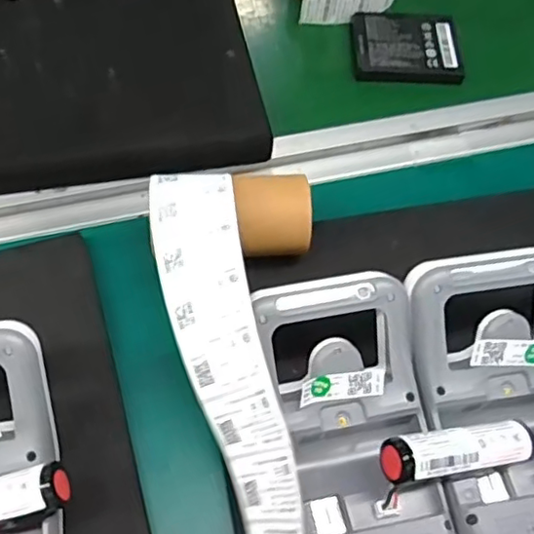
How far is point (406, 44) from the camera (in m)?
0.42
